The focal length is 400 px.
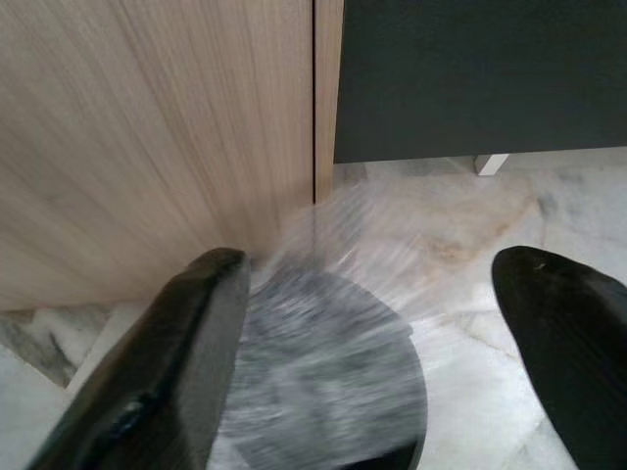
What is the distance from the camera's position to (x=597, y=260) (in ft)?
2.675

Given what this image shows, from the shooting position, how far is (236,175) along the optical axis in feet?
1.059

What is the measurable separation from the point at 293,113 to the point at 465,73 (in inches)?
11.63

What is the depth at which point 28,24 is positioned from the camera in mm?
184

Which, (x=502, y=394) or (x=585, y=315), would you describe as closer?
(x=585, y=315)

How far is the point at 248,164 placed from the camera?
31.1 centimetres

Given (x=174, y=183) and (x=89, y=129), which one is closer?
(x=89, y=129)

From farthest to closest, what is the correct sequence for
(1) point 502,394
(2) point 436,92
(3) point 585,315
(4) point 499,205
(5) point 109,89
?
1. (4) point 499,205
2. (1) point 502,394
3. (2) point 436,92
4. (5) point 109,89
5. (3) point 585,315

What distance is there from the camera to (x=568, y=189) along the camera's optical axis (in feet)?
2.901

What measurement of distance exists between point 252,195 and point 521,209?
28.56 inches

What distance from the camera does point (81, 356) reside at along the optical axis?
2.375 feet

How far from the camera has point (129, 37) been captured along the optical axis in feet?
0.640

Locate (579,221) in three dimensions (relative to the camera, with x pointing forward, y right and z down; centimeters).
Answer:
(85.1, 58.8, -2.5)

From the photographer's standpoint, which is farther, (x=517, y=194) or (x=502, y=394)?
(x=517, y=194)

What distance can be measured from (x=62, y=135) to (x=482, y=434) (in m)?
0.740

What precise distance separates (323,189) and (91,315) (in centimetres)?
62.1

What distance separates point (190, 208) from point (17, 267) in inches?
10.83

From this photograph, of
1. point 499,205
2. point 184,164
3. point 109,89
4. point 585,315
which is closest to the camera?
point 585,315

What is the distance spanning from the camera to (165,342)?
0.061 metres

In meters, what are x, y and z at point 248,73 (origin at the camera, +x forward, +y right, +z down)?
(0.223, -0.035, -0.090)

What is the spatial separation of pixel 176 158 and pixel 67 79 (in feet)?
0.291

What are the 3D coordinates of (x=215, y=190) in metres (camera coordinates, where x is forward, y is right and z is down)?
(0.342, -0.083, -0.037)

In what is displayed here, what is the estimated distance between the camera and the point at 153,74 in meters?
0.218
